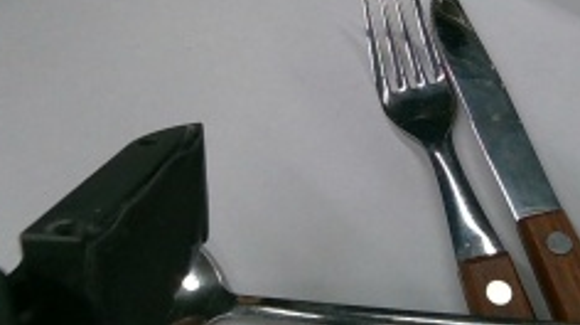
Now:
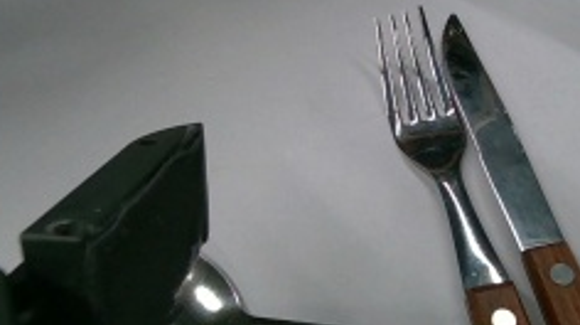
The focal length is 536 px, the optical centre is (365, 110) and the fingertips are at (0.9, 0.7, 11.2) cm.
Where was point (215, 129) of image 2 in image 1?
[195, 103]
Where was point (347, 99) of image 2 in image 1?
[332, 66]
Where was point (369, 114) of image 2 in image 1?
[356, 81]
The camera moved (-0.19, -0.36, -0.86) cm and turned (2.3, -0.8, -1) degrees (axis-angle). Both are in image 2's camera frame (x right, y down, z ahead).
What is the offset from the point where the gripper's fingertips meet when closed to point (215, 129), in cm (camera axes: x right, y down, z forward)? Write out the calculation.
Match in image 1: (195, 103)
Lens distortion: small
Corrected for the turn = (195, 103) rotated by (-2.3, 0.8, 1) degrees = (203, 122)
Shift in x = 203 - 215 = -12 px
Pixels from centre = 203 - 365 = -162 px
Depth = (focal length * move right - pixels from centre * move ahead) / shift = (536 * (-0.19) - (-162) * (-0.86)) / (-12) = (-101.84 - 139.32) / (-12) = -241.16 / (-12) = 20.1 cm
Right of the camera = (x - centre x) * depth / focal length = (215 - 365) * 20.1 / 536 = -5.6 cm
Down from the camera = (y - centre y) * depth / focal length = (129 - 110) * 20.1 / 536 = 0.7 cm
From the fingertips = (right, down, depth) - fingertips = (-5.6, 0.7, 20.1) - (0.9, 0.7, 11.2) = (-6.5, 0.0, 8.9) cm
Would the fingertips close on that exact spot? no
